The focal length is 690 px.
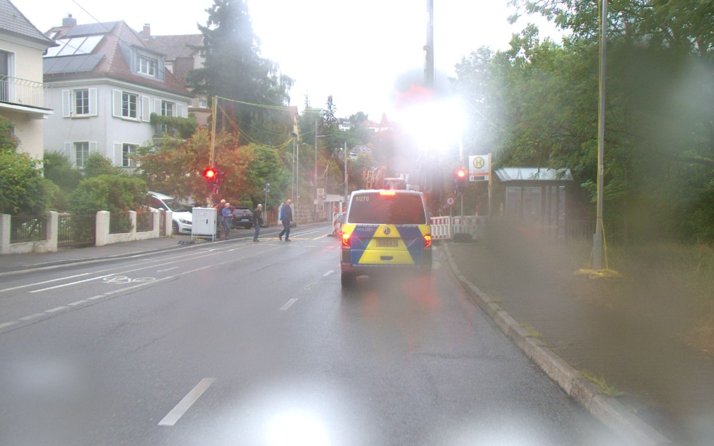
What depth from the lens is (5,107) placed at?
93.5 feet

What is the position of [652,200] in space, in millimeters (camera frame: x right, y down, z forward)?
(10145, -760, 23812)

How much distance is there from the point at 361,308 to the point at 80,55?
3820cm

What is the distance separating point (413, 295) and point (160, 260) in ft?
27.8

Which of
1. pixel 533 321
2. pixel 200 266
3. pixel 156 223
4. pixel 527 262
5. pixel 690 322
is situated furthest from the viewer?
pixel 156 223

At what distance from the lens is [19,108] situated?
29754 mm

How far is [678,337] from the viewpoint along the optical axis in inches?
293

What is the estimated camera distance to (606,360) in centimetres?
648

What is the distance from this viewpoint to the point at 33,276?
1438 cm

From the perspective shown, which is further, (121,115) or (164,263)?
(121,115)

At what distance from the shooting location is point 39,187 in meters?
20.0

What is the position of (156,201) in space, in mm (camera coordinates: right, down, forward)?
(-8393, -854, 29177)

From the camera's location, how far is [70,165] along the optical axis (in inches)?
1506

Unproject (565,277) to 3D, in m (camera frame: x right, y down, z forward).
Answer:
(3.66, 0.91, 12.18)

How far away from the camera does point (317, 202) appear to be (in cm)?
7054

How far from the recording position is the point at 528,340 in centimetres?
792

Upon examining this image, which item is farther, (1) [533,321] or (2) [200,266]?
(2) [200,266]

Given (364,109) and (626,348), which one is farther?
(364,109)

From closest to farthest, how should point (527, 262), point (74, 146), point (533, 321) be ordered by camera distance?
point (533, 321) < point (527, 262) < point (74, 146)

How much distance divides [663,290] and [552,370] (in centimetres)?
296

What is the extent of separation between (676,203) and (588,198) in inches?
301

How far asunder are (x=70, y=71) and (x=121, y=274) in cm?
3139

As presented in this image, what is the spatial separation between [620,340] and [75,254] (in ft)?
54.6
